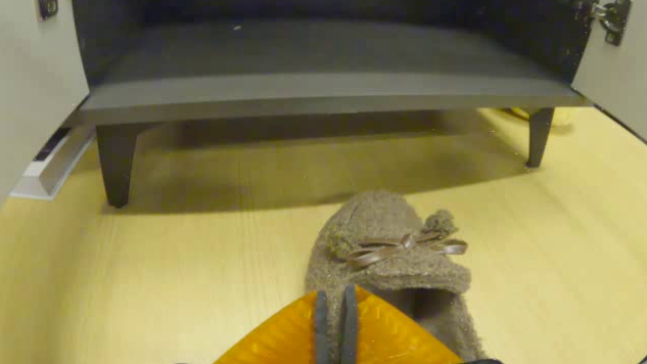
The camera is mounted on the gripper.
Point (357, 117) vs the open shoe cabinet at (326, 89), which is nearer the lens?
The open shoe cabinet at (326, 89)

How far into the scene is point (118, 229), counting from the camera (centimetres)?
Approx. 25.0 centimetres

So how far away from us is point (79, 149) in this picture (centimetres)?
Approx. 31.3 centimetres

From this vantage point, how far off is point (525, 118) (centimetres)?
Approx. 42.8 centimetres

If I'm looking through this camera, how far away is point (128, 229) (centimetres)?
Approx. 25.2 centimetres

